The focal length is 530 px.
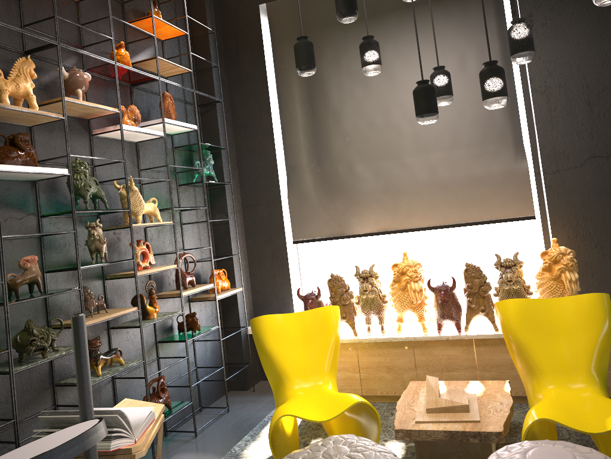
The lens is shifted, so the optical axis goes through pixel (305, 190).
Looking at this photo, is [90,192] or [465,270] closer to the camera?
[90,192]

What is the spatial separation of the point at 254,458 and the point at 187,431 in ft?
2.49

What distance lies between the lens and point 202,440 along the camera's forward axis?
12.8 feet

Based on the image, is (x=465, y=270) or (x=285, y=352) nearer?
(x=285, y=352)

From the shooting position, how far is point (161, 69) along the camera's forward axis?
442 centimetres

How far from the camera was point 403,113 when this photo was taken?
476 centimetres

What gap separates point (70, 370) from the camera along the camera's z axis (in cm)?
327

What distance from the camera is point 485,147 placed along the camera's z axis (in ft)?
14.8

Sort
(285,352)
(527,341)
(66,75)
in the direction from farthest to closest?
1. (285,352)
2. (66,75)
3. (527,341)

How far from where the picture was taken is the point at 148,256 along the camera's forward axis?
3875 millimetres

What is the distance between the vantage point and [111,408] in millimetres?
2804

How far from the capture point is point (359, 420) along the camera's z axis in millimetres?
3360

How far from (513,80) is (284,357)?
294cm

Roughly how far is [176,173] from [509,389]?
3.07m

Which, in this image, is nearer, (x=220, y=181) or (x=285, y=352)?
(x=285, y=352)

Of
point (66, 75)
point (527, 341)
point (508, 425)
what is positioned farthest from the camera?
point (66, 75)

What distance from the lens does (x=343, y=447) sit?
102 inches

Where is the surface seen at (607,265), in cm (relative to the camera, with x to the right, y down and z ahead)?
(228, 56, 399)

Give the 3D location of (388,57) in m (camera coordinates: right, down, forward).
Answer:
(0.75, -1.22, 4.81)

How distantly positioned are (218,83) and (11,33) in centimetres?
220

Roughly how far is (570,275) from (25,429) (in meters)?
3.53

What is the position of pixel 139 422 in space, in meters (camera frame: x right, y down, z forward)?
(-0.83, 1.16, 2.65)

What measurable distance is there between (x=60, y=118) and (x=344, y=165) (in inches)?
101
